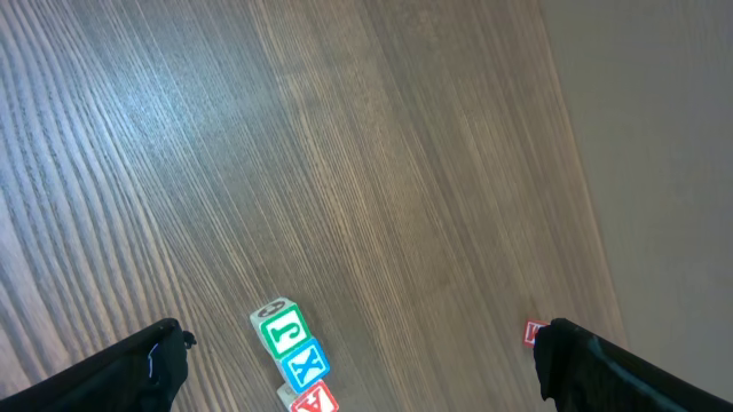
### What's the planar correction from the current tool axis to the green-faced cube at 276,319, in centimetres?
6.2 centimetres to the left and 11.0 centimetres down.

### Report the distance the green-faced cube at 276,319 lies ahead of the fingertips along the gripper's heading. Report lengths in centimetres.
12.5 centimetres.

